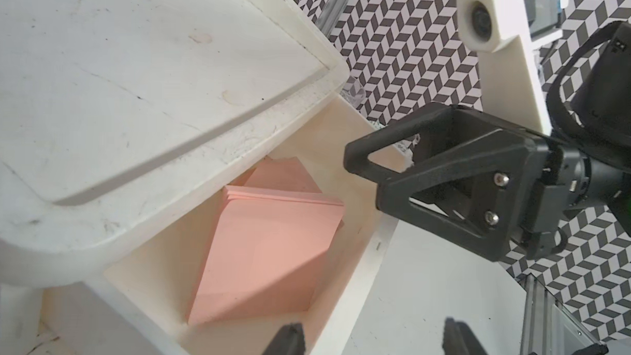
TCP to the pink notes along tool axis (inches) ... 5
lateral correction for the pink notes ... left
